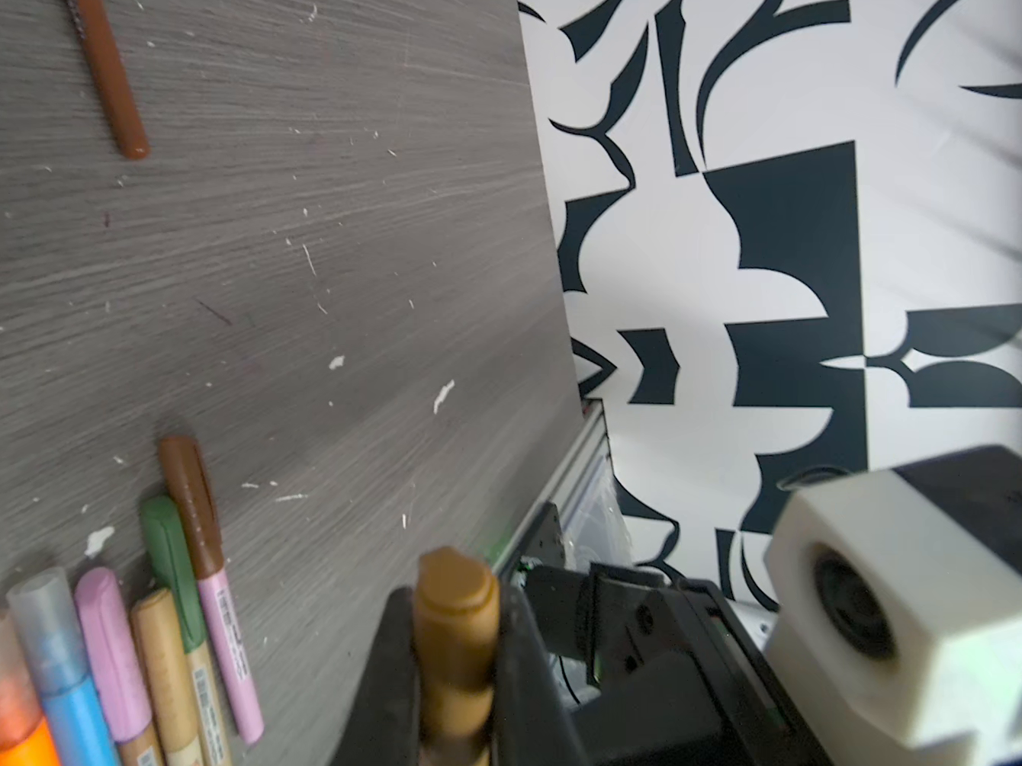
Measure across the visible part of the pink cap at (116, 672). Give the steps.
Physical size: about 6.0 cm
Endpoints: (91, 570), (133, 738)
Size in pixels = sqrt((133 - 91)^2 + (738 - 570)^2) = 173 px
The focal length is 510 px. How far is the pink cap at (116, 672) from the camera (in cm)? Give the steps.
Depth = focal length * physical size / size in pixels = 510 * 6.0 / 173 = 17.7 cm
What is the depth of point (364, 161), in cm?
33.0
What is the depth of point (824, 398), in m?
0.57
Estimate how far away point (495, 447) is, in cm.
45.3
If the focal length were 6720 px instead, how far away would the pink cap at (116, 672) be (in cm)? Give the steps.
Depth = focal length * physical size / size in pixels = 6720 * 6.0 / 173 = 233.1 cm
